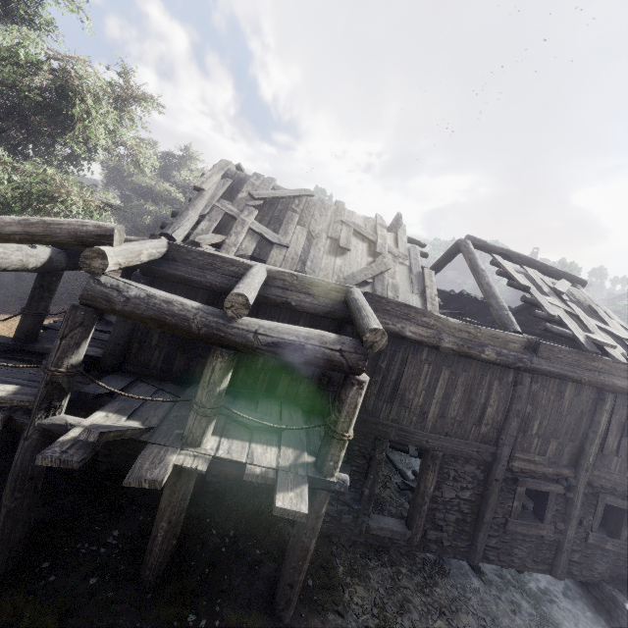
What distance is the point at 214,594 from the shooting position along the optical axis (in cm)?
537

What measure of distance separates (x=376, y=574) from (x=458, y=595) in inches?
92.2

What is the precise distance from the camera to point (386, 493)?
36.4 ft

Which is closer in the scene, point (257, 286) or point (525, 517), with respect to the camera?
point (257, 286)

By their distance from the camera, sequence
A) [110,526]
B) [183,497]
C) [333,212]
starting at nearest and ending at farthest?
[183,497], [110,526], [333,212]

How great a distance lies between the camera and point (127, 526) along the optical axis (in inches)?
245

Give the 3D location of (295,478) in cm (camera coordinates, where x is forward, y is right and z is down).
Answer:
(508, -29, 266)

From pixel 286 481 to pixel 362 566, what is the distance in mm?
4921

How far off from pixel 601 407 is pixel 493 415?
2.92m

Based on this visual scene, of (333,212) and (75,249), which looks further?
(333,212)

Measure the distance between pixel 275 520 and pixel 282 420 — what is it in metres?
2.64

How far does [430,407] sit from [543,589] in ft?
23.7

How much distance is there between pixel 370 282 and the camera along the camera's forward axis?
8.69 m

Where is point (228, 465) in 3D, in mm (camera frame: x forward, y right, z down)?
(5160, -1411, 2491)

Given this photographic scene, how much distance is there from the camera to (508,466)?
810cm

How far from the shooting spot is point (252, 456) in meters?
5.28

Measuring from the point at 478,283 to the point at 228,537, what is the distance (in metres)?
9.87

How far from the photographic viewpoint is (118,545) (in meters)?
5.85

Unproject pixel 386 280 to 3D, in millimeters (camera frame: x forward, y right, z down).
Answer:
(8977, 2062, -968)

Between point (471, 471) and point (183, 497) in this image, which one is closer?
point (183, 497)

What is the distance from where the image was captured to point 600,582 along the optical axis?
28.3 ft

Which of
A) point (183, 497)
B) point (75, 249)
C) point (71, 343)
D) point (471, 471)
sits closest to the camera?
point (71, 343)

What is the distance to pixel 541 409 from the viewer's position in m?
8.06
